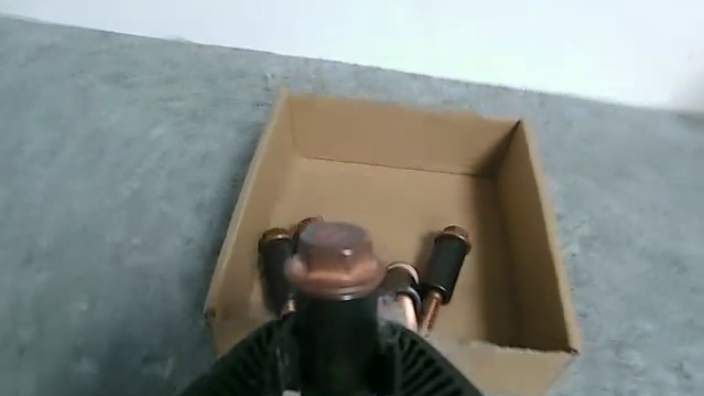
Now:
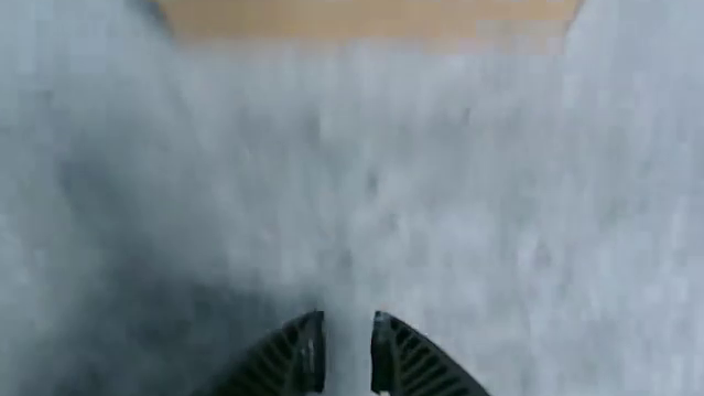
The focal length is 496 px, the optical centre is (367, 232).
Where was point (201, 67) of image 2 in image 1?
hidden
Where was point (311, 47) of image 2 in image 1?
hidden
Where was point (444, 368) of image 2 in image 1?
on the gripper
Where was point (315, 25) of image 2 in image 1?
hidden
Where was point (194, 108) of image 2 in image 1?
out of view
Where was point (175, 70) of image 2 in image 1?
hidden
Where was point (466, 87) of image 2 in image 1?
out of view
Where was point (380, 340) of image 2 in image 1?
on the gripper
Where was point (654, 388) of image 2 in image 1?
out of view
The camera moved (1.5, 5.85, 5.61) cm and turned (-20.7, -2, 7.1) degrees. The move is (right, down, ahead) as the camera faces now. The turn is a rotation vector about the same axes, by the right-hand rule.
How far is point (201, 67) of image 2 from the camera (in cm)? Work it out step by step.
Same point in image 1: hidden, so can't triangulate
Depth ~ 19.7 cm
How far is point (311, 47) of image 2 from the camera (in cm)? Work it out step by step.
Same point in image 1: hidden, so can't triangulate
Depth ~ 20.1 cm
